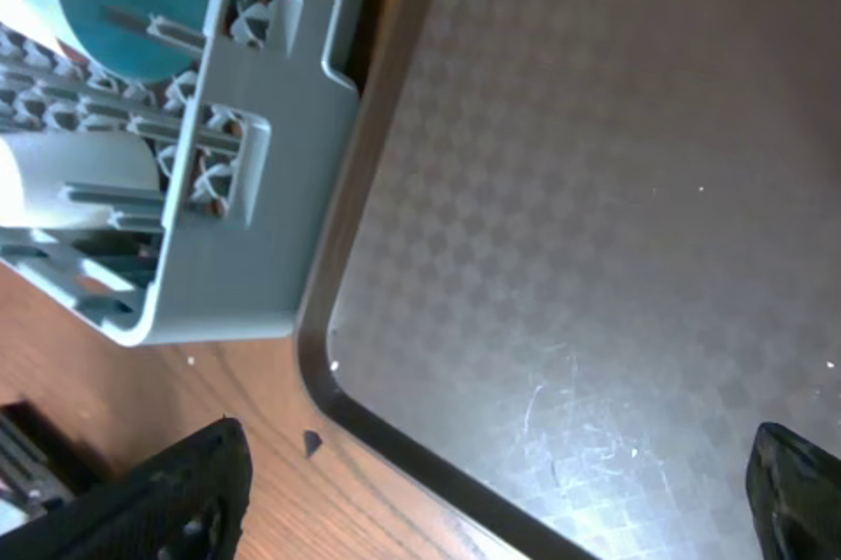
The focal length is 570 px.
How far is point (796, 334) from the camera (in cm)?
23.7
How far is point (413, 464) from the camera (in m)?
0.320
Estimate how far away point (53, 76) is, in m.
0.469
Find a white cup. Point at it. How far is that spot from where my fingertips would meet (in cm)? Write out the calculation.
Where the fingertips would meet: at (490, 472), depth ~ 9.5 cm
White cup: at (57, 178), depth ~ 35.6 cm
Ahead = object depth - fingertip depth = 35.6 - 9.5 = 26.1 cm
Right of the fingertips ~ -27.4 cm
Down from the fingertips ~ -8.8 cm
Straight-line distance = sqrt(ahead**2 + right**2 + down**2) = sqrt(26.1**2 + (-27.4)**2 + (-8.8)**2) = 38.9 cm
